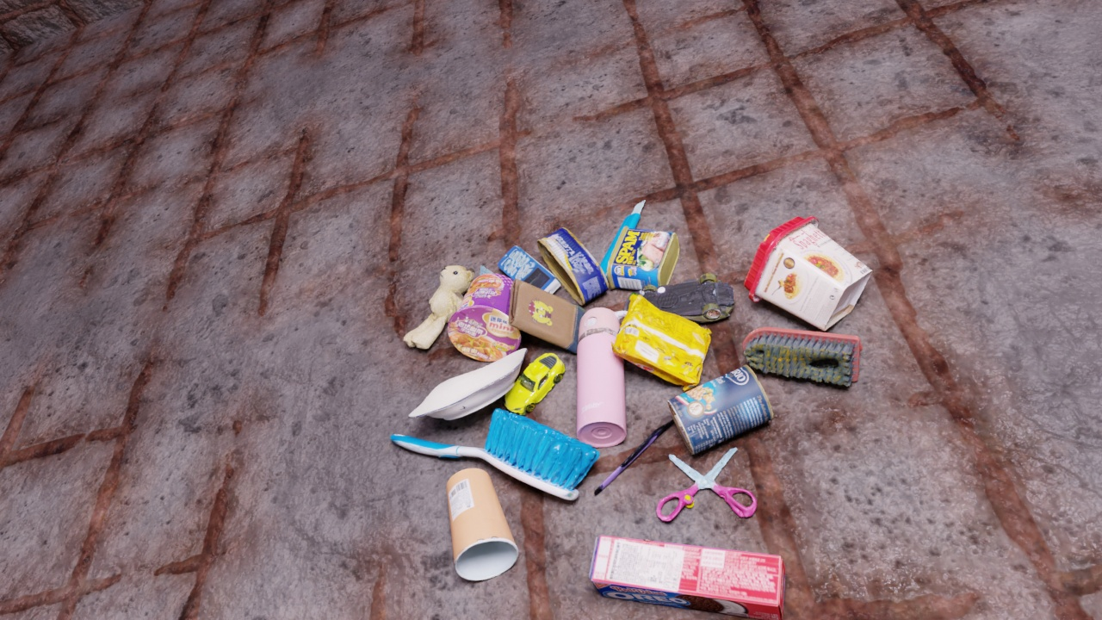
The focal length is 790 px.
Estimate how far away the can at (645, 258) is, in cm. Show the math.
Edges: (602, 262), (676, 262)
Real size parallel to the image plane ≈ 11.3 cm
Apparent size = 676 − 602 = 74 px
Depth = focal length × real size ÷ apparent size = 790 × 11.3 ÷ 74 = 120.6 cm
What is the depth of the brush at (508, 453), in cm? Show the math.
Edges: (391, 435), (578, 495)
Real size parallel to the image plane ≈ 26.3 cm
Apparent size = √((578 − 391)² + (495 − 435)²) = 196 px
Depth = focal length × real size ÷ apparent size = 790 × 26.3 ÷ 196 = 106.0 cm
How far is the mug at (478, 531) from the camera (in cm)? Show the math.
Edges: (454, 473), (494, 577)
Real size parallel to the image plane ≈ 13.9 cm
Apparent size = √((494 − 454)² + (577 − 473)²) = 111 px
Depth = focal length × real size ÷ apparent size = 790 × 13.9 ÷ 111 = 98.9 cm
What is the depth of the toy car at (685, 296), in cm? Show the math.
Edges: (649, 301), (730, 285)
Real size parallel to the image plane ≈ 11.8 cm
Apparent size = √((730 − 649)² + (301 − 285)²) = 83 px
Depth = focal length × real size ÷ apparent size = 790 × 11.8 ÷ 83 = 112.3 cm
